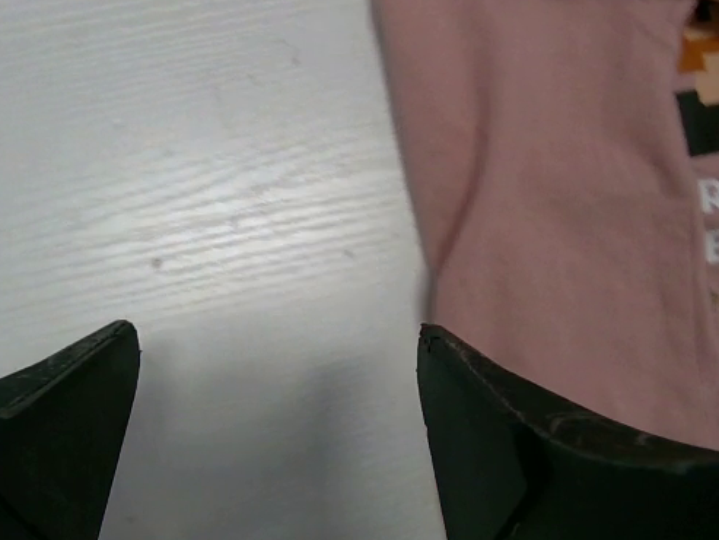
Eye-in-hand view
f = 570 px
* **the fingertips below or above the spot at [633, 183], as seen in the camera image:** below
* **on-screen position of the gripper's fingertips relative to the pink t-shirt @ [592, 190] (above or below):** below
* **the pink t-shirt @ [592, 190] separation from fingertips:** 6 in
